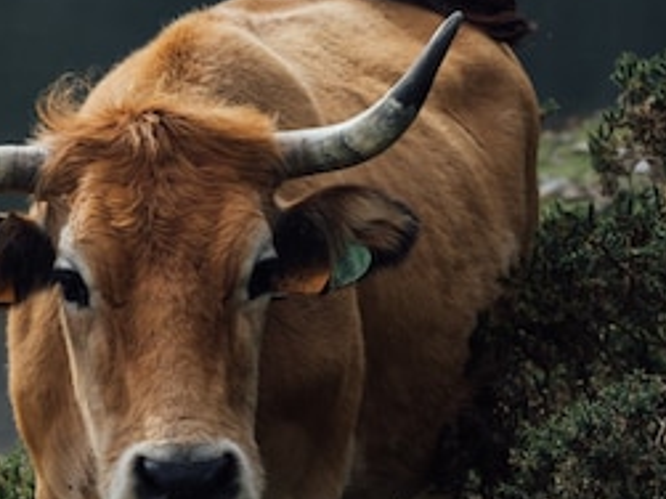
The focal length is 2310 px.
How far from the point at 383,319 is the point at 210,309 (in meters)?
1.50

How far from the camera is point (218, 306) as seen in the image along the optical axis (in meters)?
6.18

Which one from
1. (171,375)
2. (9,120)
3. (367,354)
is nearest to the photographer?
(171,375)

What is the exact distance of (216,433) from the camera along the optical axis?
19.5 feet

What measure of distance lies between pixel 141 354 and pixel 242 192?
61 centimetres

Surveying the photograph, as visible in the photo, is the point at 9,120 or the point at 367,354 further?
the point at 9,120

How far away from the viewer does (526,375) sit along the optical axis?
8.06 m

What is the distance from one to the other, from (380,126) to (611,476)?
128 centimetres

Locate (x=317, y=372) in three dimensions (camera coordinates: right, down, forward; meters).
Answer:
(-0.05, 0.36, 6.81)

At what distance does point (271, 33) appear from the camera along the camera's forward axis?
855cm

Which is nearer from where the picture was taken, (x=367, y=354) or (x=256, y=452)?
(x=256, y=452)

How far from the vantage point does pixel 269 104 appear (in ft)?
24.6

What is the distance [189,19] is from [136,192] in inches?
62.6

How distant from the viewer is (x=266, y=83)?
24.7 feet

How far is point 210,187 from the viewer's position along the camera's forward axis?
635 cm

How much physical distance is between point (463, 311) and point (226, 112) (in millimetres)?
1714

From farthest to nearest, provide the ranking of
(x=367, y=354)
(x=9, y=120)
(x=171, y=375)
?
(x=9, y=120) → (x=367, y=354) → (x=171, y=375)

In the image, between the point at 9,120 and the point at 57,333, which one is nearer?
the point at 57,333

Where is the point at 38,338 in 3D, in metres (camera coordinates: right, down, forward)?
(-0.86, 0.26, 6.74)

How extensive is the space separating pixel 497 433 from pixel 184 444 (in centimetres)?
226

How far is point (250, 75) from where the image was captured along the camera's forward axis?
7492mm

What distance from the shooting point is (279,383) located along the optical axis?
6.70 meters

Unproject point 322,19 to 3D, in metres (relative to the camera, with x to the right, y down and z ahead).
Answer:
(-0.04, -0.89, 8.93)
